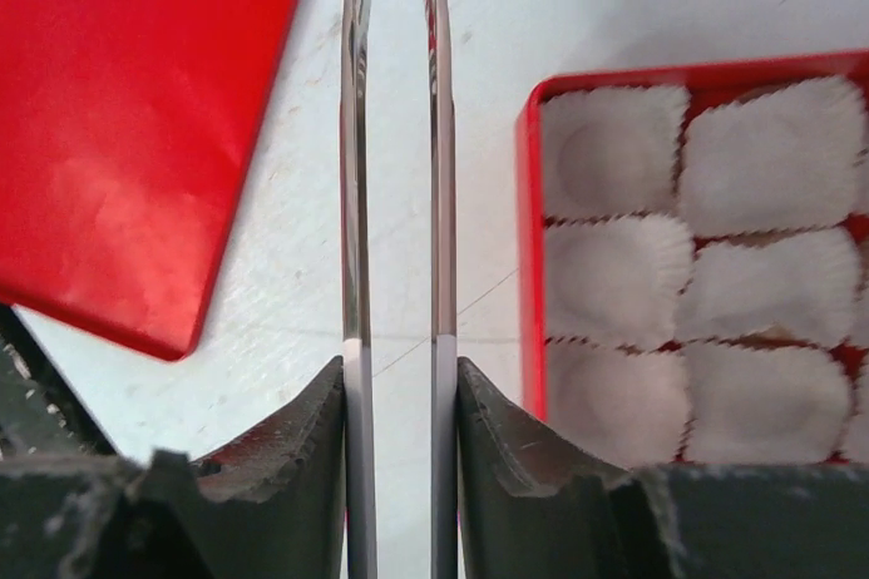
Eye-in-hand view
Does the part of the red box at column 716, row 82 fall inside the left half of the frame?
no
Moving sideways at a steady speed, the red lid at column 89, row 112 would exit the picture slowest by heading which way, right or left?
right
